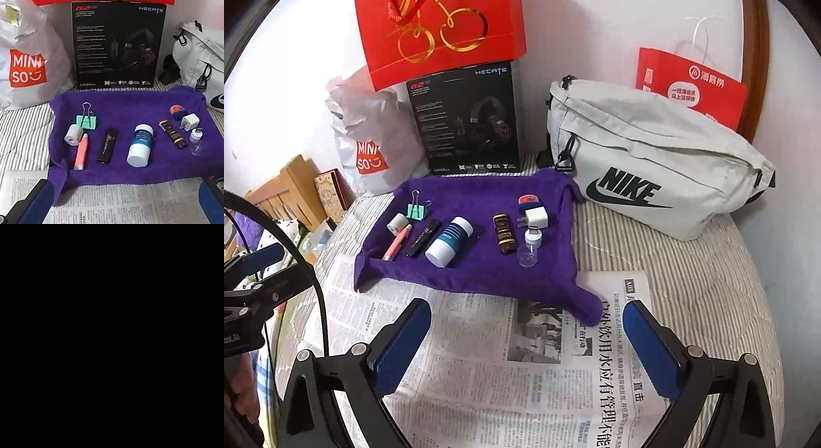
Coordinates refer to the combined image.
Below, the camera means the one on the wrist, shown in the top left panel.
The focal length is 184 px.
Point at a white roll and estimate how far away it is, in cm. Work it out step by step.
Location: (73, 134)
Edge pixels: (69, 144), (79, 125)
Size in the image = √((79 - 69)² + (144 - 125)²) = 21 px
Actual size ≈ 4.1 cm
Depth = focal length × actual size / size in the image = 184 × 4.1 / 21 = 35.9 cm
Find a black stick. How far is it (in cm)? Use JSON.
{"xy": [108, 145], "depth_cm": 33.8}
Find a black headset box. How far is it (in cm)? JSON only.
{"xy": [118, 45], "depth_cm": 39.6}
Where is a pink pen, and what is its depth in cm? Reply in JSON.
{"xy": [82, 152], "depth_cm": 32.3}
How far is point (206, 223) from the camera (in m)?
0.26
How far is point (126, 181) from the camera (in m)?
0.29
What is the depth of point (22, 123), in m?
0.38
